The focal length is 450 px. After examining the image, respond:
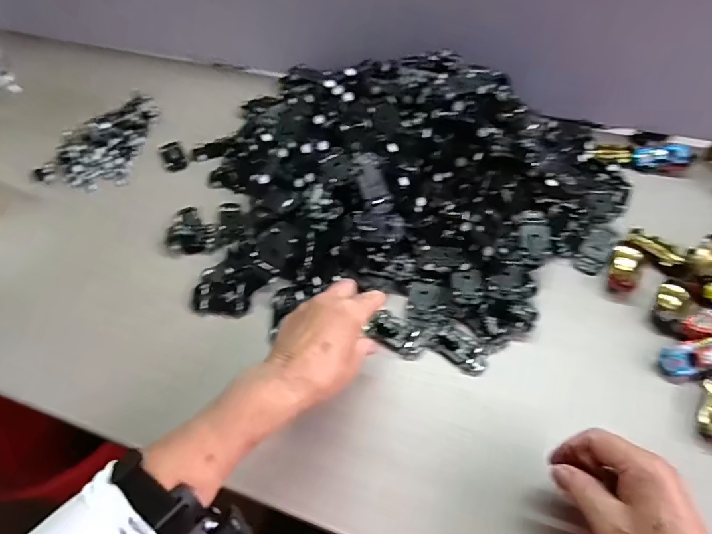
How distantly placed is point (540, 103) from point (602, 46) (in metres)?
0.207

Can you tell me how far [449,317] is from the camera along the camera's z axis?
462 mm

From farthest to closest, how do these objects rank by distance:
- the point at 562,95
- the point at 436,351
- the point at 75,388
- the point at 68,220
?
the point at 562,95 > the point at 68,220 > the point at 75,388 > the point at 436,351

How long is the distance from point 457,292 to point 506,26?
1.181 meters

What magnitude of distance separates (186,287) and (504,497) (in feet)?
1.286

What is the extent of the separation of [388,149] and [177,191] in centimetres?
29.9

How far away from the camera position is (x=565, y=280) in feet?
1.594

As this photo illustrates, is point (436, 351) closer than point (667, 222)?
Yes

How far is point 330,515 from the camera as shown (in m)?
0.356

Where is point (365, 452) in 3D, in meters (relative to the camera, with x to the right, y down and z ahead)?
(0.008, 0.156, 0.379)

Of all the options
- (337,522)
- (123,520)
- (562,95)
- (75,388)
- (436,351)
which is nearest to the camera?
(123,520)

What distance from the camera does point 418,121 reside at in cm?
48.0

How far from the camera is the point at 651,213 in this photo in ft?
1.749

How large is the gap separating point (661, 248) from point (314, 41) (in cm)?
121.8

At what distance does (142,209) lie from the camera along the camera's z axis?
1.899 ft

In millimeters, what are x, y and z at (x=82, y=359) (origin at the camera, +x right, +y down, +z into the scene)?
(-305, 103, 509)

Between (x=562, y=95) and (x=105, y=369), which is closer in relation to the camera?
(x=105, y=369)

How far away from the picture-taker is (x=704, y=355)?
0.404 metres

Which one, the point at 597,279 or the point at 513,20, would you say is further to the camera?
the point at 513,20

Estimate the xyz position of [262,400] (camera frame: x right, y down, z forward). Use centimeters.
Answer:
(-6.4, 9.2, 31.3)

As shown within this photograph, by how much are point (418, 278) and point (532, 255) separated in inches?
4.86

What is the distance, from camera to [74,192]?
62.3cm

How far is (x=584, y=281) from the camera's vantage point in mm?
485
